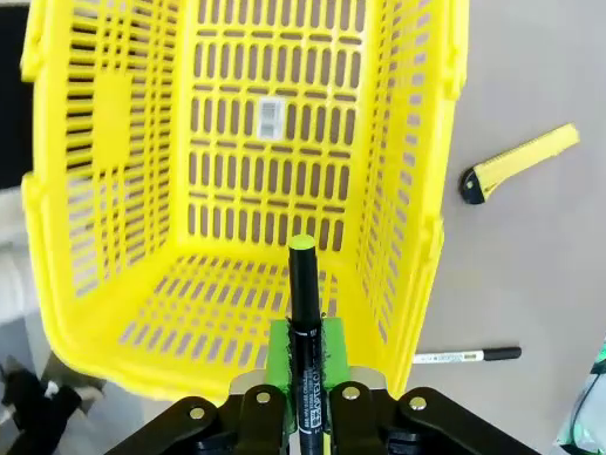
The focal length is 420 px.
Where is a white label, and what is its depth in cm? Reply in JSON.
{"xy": [267, 119], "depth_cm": 39.4}
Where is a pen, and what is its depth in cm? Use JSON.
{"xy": [305, 320], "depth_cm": 13.4}
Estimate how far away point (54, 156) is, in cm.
24.3
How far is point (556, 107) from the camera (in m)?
0.367
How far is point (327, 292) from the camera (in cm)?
38.5
